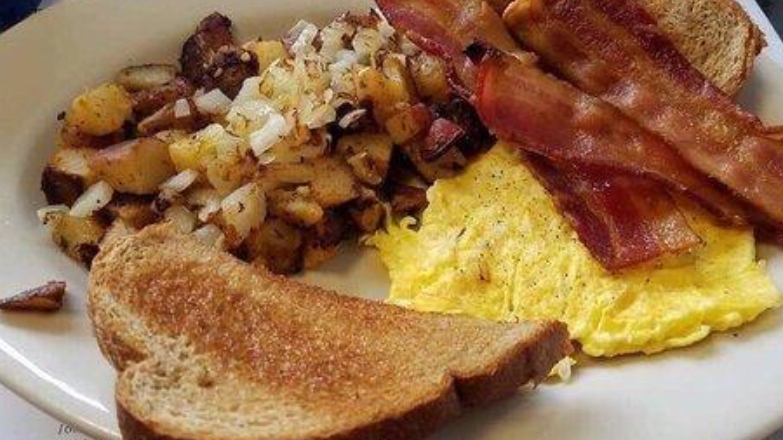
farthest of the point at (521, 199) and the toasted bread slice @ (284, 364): point at (521, 199)
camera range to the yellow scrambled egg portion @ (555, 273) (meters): 0.35
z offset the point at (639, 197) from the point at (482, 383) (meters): 0.06
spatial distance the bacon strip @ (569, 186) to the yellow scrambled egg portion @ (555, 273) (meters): 0.03
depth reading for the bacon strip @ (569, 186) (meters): 0.37
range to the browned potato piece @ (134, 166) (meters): 0.36
